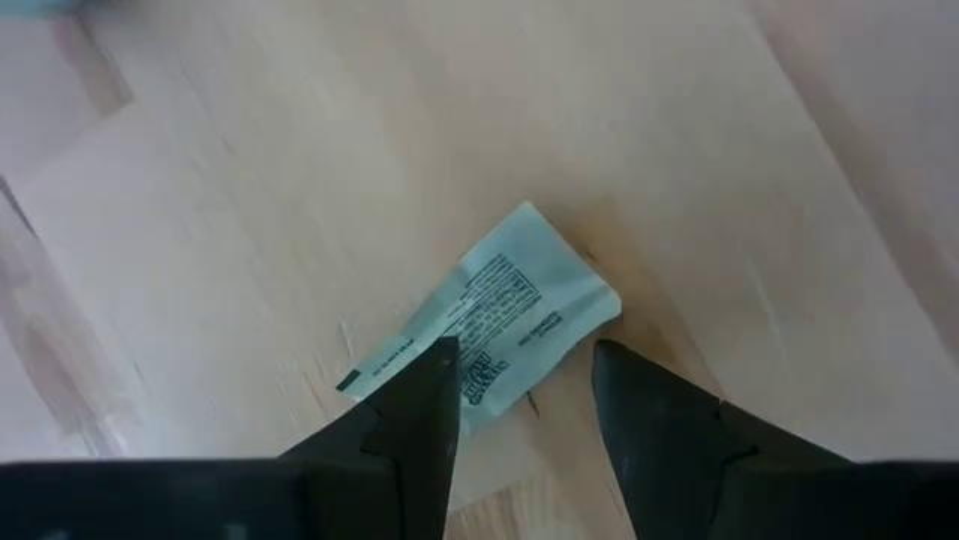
Could you tell me the side and height adjustment to line the gripper up with the packet at pixel (487, 318)? A rough figure will do.

left 0.01 m, then up 0.01 m

